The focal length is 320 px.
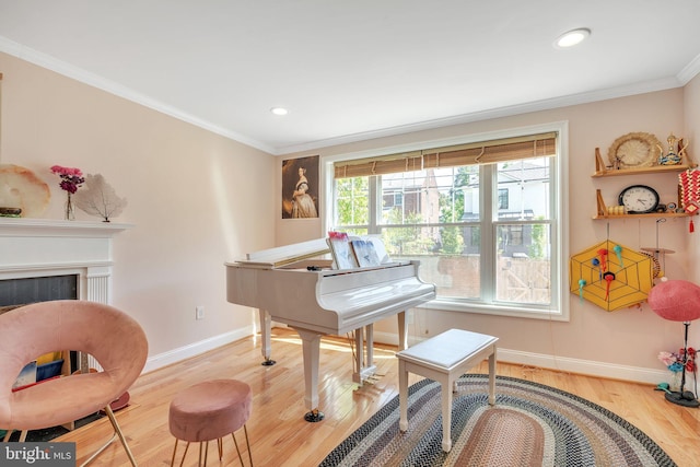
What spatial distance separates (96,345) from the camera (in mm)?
1649

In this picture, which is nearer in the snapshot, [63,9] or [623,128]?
[63,9]

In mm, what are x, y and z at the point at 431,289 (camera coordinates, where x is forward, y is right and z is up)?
(2695, 697, -477)

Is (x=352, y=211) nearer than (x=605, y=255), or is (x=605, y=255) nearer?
(x=605, y=255)

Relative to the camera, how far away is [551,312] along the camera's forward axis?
285cm

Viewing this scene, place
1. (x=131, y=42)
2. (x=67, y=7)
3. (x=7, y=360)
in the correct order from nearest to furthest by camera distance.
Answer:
1. (x=7, y=360)
2. (x=67, y=7)
3. (x=131, y=42)

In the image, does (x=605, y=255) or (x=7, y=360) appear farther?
(x=605, y=255)

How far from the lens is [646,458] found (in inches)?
66.5

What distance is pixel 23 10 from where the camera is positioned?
171 cm

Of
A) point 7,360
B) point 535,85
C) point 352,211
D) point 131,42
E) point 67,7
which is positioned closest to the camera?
point 7,360

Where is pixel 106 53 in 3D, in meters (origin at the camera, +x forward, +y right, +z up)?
(2.11, -1.63, 1.21)

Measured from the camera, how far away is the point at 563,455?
67.6 inches

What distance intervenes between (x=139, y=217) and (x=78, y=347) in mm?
1431

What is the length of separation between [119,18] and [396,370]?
3.17m

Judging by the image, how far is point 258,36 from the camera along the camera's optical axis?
1934mm

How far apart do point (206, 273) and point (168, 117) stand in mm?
1596

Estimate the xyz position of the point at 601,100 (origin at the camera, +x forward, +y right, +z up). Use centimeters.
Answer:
(267, 213, 113)

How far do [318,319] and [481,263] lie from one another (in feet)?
6.72

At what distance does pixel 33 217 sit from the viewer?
6.86 feet

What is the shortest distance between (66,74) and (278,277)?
2.17 m

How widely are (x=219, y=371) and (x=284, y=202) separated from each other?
7.24ft

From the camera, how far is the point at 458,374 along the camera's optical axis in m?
1.82

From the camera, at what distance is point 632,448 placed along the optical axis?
1.77 m
